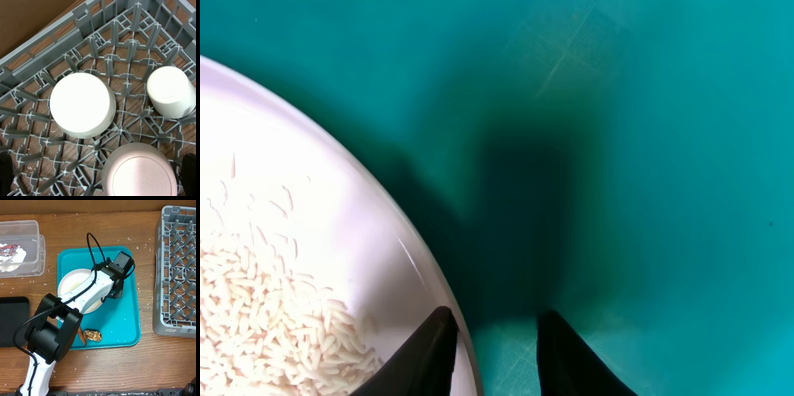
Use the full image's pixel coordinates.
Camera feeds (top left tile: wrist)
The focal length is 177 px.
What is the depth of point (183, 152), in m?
0.334
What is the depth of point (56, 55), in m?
0.382
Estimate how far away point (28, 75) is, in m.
0.376
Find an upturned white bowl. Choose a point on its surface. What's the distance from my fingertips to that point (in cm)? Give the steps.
Where the fingertips would meet: pixel (95, 162), depth ≈ 9.5 cm
Upturned white bowl: pixel (81, 103), depth ≈ 28.0 cm
Ahead = object depth - fingertip depth = 28.0 - 9.5 = 18.5 cm
Right of the fingertips ≈ -2.3 cm
Down from the fingertips ≈ -2.5 cm
Total distance = sqrt(ahead^2 + right^2 + down^2) = sqrt(18.5^2 + (-2.3)^2 + (-2.5)^2) = 18.8 cm
